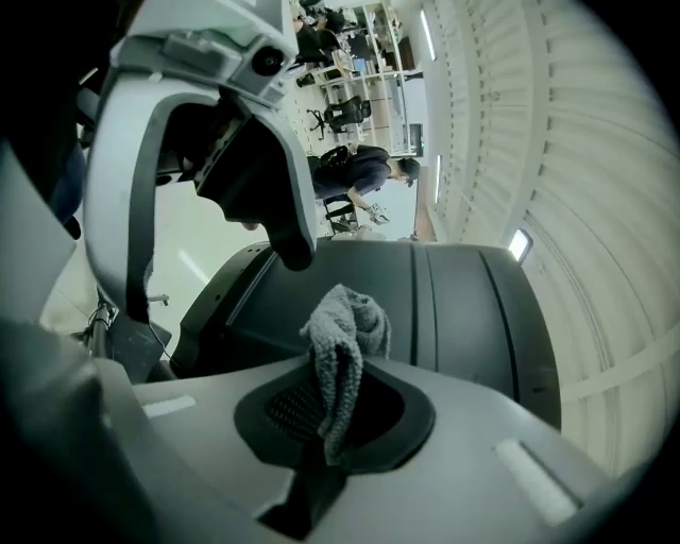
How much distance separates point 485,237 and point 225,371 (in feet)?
10.20

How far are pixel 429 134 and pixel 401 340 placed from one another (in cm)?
477.5

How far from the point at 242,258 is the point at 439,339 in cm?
42.4

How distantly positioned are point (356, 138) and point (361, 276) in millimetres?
4186

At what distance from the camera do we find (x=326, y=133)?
287.7 cm

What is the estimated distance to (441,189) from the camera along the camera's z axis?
3.38 metres

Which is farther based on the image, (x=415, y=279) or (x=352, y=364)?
(x=415, y=279)

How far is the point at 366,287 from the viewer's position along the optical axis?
0.26 meters

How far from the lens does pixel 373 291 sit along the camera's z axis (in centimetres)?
25.4

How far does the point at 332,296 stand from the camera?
10.9 centimetres

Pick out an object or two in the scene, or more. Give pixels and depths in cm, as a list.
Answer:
- grey cloth (344, 324): 9.4 cm

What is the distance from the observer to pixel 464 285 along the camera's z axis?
22.5 centimetres

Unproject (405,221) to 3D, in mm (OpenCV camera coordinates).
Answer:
(976, -757, 2263)

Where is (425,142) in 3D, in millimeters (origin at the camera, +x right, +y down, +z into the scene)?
(2079, -3155, 3028)

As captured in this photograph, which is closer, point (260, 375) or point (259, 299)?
point (260, 375)

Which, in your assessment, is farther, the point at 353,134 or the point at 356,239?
the point at 353,134

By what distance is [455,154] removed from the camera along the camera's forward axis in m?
2.65

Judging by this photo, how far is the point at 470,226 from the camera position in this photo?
247.8 cm
